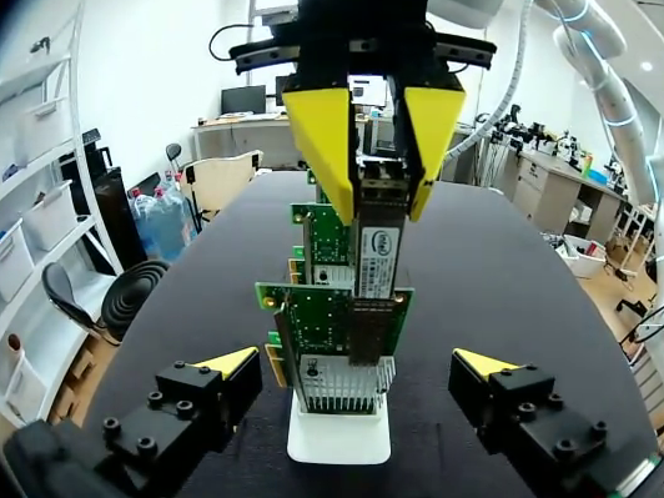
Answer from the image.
Prompt: please estimate depth for point <478, 291>
Answer in inches. Roughly is fine. Format: JSON
Response: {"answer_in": 12}

Prompt: For my depth test, please say which of point <529, 257> and point <250, 48> is the farther object. Format: JSON
Response: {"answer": "point <529, 257>"}

Prompt: How far is point <287, 336> to point <478, 291>? Answer in inches. Roughly is fine. Format: JSON
Response: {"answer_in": 12}

